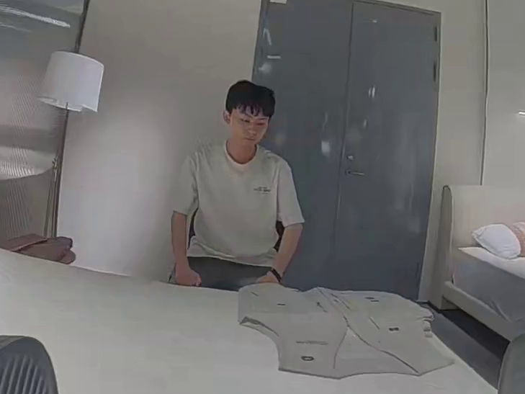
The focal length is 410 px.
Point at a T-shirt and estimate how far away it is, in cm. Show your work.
Location: (236, 202)
Edges: (231, 260), (243, 164)
Size in pixels = sqrt((243 - 231)^2 + (260 - 164)^2) = 97 px
Physical size: about 40.6 cm
Distance from the camera = focal length * physical size / size in pixels = 410 * 40.6 / 97 = 171.6 cm
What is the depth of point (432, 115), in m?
3.01
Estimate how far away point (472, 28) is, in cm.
309.4
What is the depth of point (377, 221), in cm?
293.3
